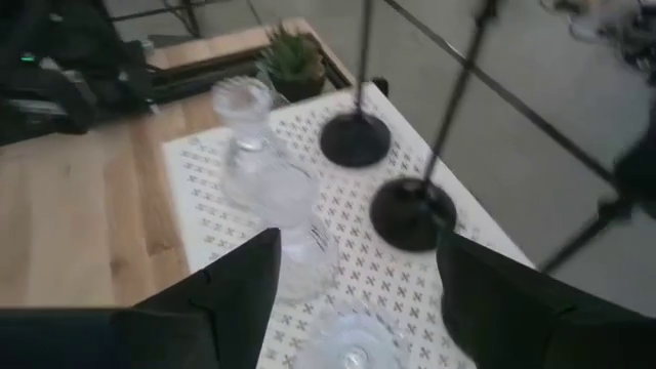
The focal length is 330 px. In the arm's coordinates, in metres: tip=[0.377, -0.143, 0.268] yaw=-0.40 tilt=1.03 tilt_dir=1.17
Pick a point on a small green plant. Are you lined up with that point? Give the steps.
Small green plant: pixel (290, 63)
Going straight down, the gripper lands at: (343, 342)
Offset right in the image ≈ -0.067 m
Offset up in the image ≈ 0.405 m
Image right, in the arm's axes = (cos(yaw), sin(yaw)) = (cos(-0.40), sin(-0.40)) = (0.921, -0.389)
Image up, in the arm's axes = (-sin(yaw), cos(yaw)) = (0.389, 0.921)
Move = offset right × image right + offset up × image up = -0.067 × (0.921, -0.389) + 0.405 × (0.389, 0.921) = (0.096, 0.399) m
New position = tip + move = (0.377, -0.143) + (0.096, 0.399) = (0.473, 0.256) m
Length of the move = √(0.096² + 0.399²) = 0.410 m
Lined up (within 0.02 m)? 0.410 ≥ 0.02, so no
